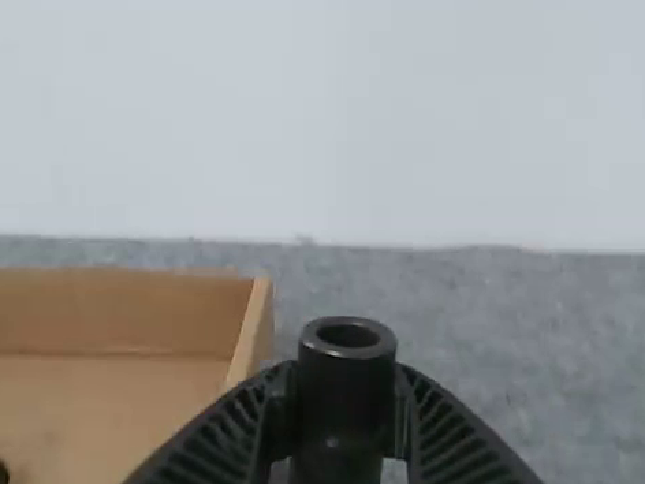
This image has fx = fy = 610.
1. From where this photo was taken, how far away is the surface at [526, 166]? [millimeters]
The camera is 398 millimeters from the surface at [526, 166].
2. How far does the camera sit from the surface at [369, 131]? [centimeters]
Close to 40 centimeters.
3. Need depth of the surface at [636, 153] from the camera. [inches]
The camera is 15 inches from the surface at [636, 153].
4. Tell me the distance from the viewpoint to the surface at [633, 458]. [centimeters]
The surface at [633, 458] sits about 26 centimeters away.
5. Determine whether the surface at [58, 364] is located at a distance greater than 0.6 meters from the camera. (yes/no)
no
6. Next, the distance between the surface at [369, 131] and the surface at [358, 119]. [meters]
Best guess: 0.01 meters.
